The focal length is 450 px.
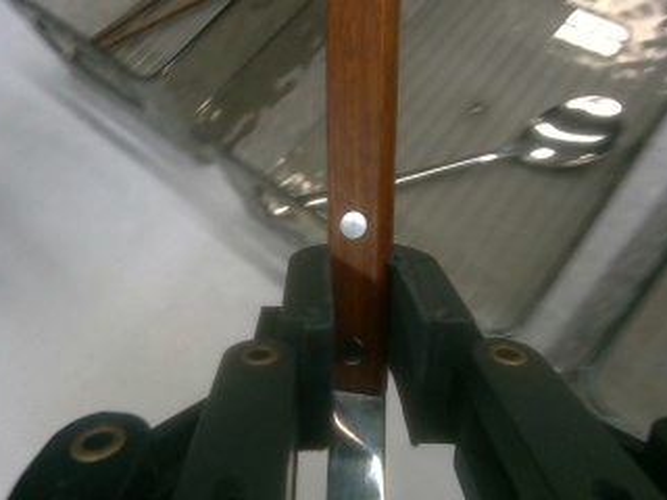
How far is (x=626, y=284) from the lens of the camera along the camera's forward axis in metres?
0.221

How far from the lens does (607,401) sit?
204 mm

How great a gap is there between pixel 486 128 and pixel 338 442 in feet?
0.719

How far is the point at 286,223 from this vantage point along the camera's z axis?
0.253 metres

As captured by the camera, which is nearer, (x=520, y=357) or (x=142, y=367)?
(x=520, y=357)

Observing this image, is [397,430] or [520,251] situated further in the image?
[520,251]

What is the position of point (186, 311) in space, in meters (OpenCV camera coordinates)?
(-0.079, 0.033, 0.242)

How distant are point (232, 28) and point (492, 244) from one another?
169 mm

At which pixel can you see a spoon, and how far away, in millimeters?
(565, 123), 252 millimeters

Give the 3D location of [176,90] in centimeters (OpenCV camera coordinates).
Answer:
(-7.6, -7.7, 21.5)

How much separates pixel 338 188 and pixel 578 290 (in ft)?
0.602

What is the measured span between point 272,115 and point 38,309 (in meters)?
0.177

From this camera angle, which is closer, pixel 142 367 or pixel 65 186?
pixel 142 367

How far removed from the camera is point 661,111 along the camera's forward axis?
252 mm

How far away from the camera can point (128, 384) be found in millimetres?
231

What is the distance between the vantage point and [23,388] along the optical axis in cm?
23.5

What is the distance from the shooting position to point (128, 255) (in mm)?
258

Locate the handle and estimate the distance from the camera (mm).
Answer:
(361, 146), 82 mm

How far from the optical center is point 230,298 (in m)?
0.242
